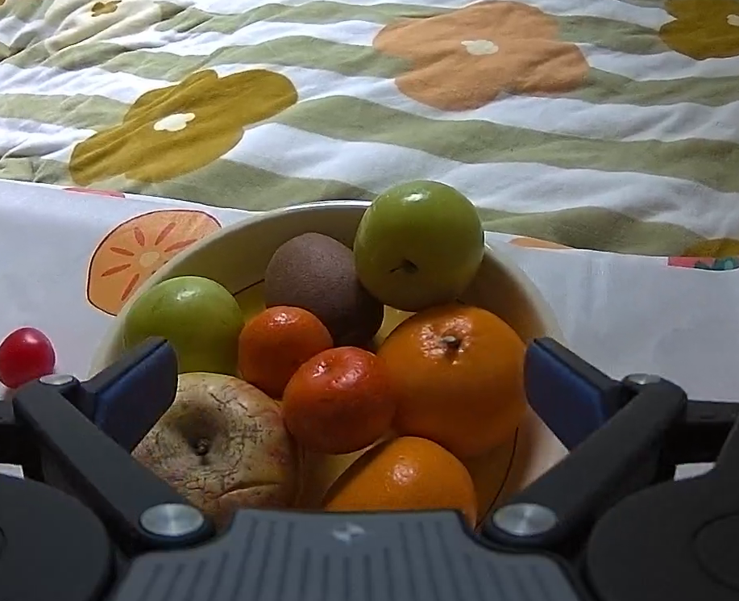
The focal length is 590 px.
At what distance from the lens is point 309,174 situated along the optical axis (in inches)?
24.22

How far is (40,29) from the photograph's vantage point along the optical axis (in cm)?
94.4

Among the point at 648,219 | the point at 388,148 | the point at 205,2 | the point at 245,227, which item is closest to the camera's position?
the point at 245,227

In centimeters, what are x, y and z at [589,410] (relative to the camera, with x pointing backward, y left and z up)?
(-10.6, -4.1, -2.1)

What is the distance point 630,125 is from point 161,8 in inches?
32.02

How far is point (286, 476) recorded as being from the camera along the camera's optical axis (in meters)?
0.191

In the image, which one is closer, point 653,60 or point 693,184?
point 693,184

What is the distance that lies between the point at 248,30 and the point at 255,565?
919 mm

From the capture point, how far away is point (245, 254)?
0.292 metres

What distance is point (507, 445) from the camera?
22.3 cm

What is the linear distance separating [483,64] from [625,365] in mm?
564

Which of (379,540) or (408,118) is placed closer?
(379,540)

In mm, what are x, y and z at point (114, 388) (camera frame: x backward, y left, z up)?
(-103, 46, -17)

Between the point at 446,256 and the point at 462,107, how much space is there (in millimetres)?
497

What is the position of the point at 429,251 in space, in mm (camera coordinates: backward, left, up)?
(-230, -23, 19)

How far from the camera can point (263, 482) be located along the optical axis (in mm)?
185

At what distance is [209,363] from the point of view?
9.38 inches

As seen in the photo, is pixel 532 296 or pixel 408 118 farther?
pixel 408 118

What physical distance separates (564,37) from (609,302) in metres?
0.603

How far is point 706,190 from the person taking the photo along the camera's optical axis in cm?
54.1

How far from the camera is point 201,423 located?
19.3cm

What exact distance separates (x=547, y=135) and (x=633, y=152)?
3.90 inches

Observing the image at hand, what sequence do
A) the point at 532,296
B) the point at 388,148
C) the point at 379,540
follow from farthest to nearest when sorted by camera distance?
the point at 388,148 → the point at 532,296 → the point at 379,540
